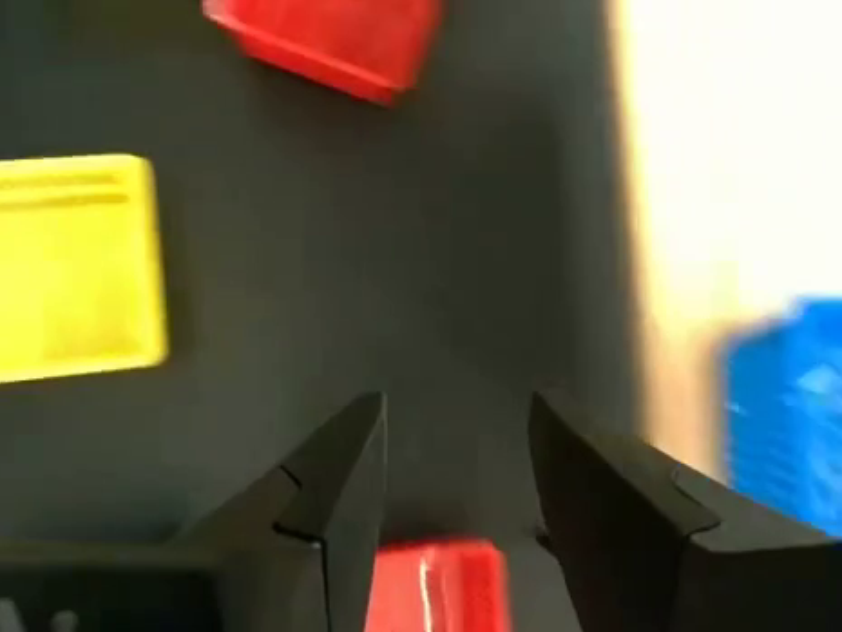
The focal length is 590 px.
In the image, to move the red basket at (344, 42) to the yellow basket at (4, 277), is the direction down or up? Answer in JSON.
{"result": "down"}
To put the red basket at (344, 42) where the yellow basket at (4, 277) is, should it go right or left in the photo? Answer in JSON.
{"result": "left"}
